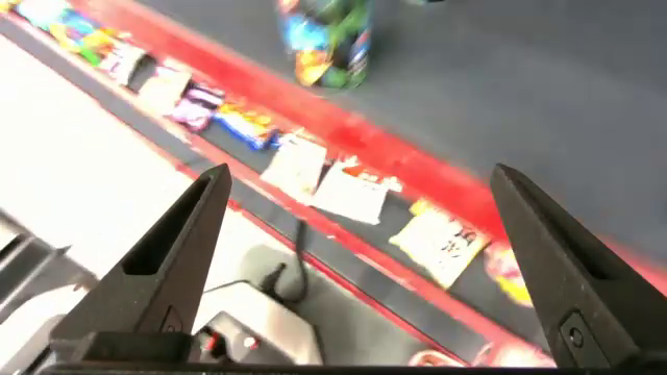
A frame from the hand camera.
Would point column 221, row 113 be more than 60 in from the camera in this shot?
No
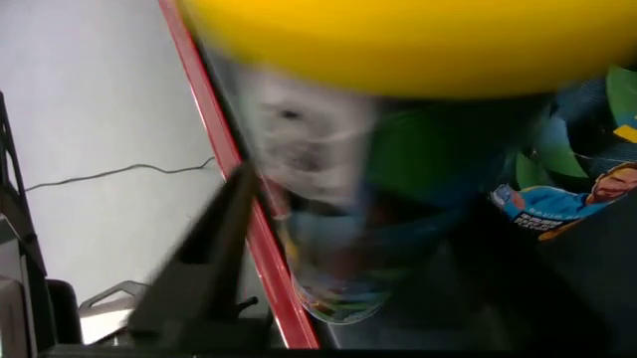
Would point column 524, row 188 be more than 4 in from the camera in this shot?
Yes
